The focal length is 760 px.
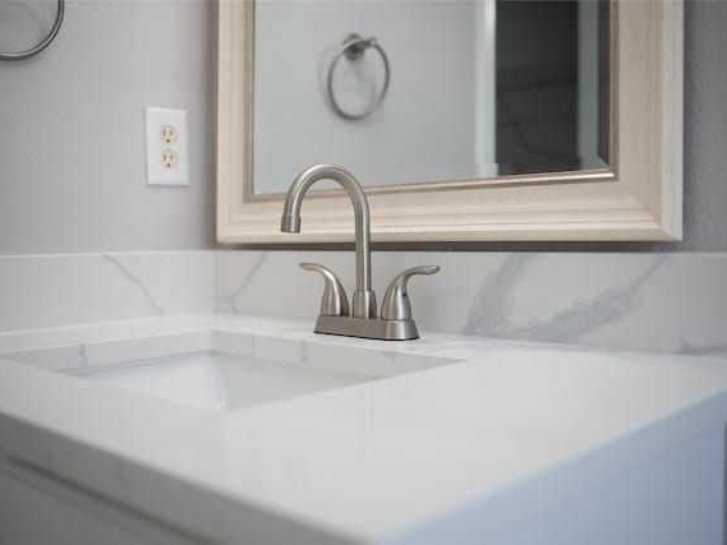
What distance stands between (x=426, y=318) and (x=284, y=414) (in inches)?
18.6

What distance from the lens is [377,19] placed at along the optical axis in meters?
1.12

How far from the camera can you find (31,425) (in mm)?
535

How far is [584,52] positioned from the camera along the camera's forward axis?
0.95 metres

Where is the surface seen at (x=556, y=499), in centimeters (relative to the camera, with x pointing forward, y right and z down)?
(44, 11, 13)

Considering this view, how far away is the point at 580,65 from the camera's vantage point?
3.59ft

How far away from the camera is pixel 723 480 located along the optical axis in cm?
73

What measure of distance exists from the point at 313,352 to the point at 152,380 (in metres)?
0.24

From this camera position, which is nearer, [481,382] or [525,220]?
[481,382]

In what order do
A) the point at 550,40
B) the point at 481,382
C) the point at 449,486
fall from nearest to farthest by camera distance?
1. the point at 449,486
2. the point at 481,382
3. the point at 550,40

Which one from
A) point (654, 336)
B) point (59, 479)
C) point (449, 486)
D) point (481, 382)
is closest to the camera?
point (449, 486)

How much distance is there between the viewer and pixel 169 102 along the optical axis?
125 centimetres

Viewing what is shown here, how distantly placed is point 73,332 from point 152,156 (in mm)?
321

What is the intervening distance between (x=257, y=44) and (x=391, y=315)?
22.4 inches

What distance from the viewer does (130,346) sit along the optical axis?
3.20ft

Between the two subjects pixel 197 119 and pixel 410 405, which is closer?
pixel 410 405

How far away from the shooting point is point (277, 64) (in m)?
1.23

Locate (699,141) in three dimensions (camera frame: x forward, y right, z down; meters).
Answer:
(0.79, 0.35, -0.14)

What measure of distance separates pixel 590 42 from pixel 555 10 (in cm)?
43

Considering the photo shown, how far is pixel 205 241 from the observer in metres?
1.31

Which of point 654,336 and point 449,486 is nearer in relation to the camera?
point 449,486

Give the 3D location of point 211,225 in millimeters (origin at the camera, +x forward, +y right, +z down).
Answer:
(1318, -265, -82)

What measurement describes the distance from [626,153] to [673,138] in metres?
0.05
